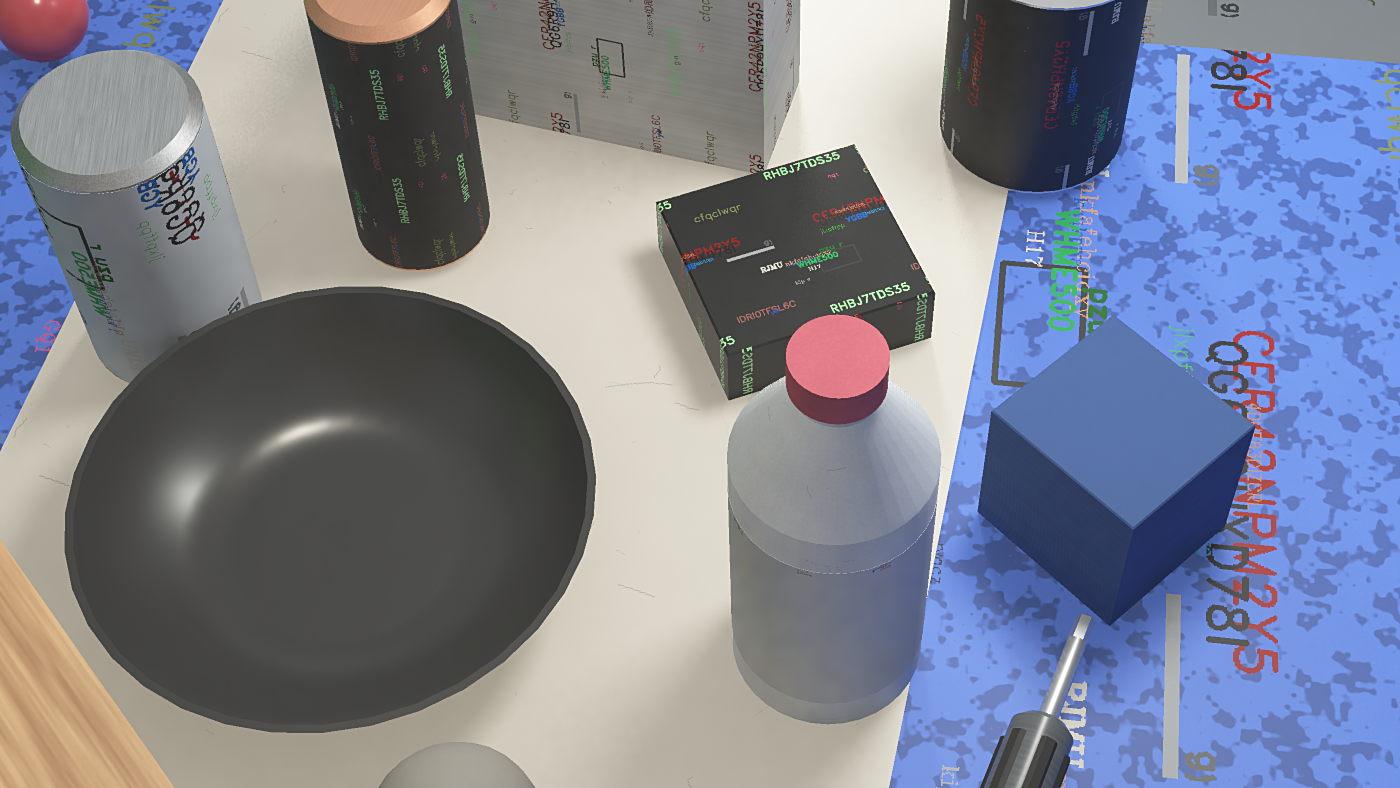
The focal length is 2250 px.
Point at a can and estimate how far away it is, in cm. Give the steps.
Location: (133, 202)
Edges: (80, 56), (193, 332)
Apparent span = sqrt((193 - 80)**2 + (332 - 56)**2) = 298 px
Actual span ~ 10.7 cm
Distance from the camera = focal length * actual span / apparent span = 2250 * 10.7 / 298 = 80.8 cm
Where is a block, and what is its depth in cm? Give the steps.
Location: (1112, 468)
Edges: (1031, 557), (1189, 375)
Apparent span = sqrt((1189 - 1031)**2 + (557 - 375)**2) = 241 px
Actual span ~ 8.6 cm
Distance from the camera = focal length * actual span / apparent span = 2250 * 8.6 / 241 = 80.3 cm
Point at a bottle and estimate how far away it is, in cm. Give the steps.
Location: (831, 528)
Edges: (729, 519), (934, 519)
Apparent span = 934 - 729 = 205 px
Actual span ~ 6.3 cm
Distance from the camera = focal length * actual span / apparent span = 2250 * 6.3 / 205 = 69.1 cm
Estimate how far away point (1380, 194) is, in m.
0.896
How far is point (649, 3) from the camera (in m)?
0.847
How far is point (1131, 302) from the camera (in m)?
0.867
